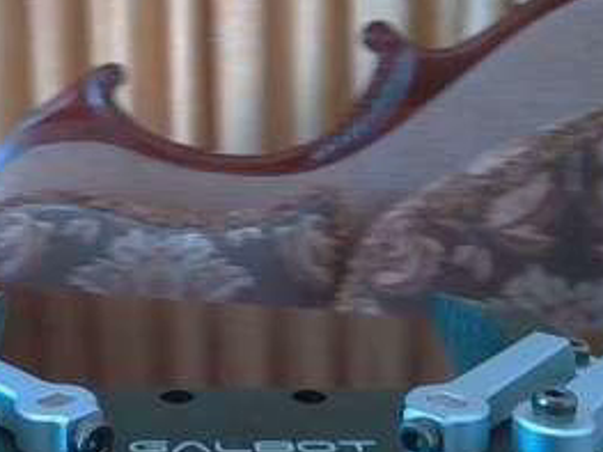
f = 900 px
- distance from camera to the point at 315,184: 1.75 m.
- viewer distance to the point at 251,76: 2.30 m.
- distant one of the point at 111,108, the point at 278,255: The point at 111,108.
- the point at 88,65 / the point at 278,255 distance: 1.09 m.
- farther from lens, the point at 40,60 or the point at 312,253: The point at 40,60.
- 3D distance between the point at 315,184 and the point at 40,60: 1.08 m.
- the point at 88,65 distance from lens: 2.39 m.
